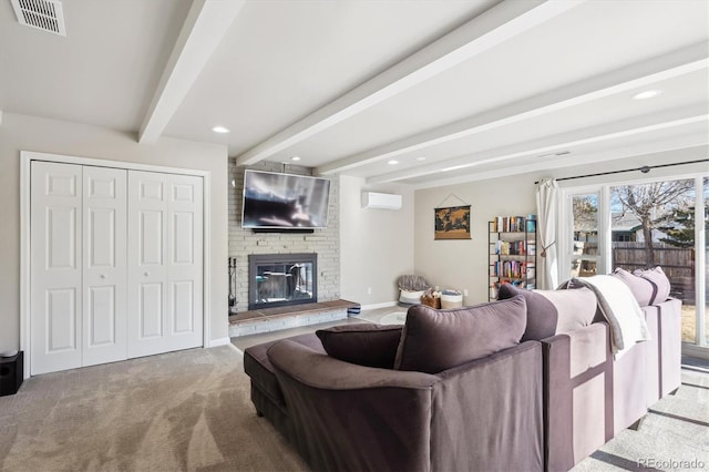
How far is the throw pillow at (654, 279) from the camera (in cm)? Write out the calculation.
Edge pixels: (639, 269), (658, 304)
Physical size ≈ 30.7 cm
Size in the image = √((658 - 639)² + (304 - 269)²) = 40 px
Focal length ≈ 360 px
Depth = focal length × physical size / size in the image = 360 × 30.7 / 40 = 276.3 cm
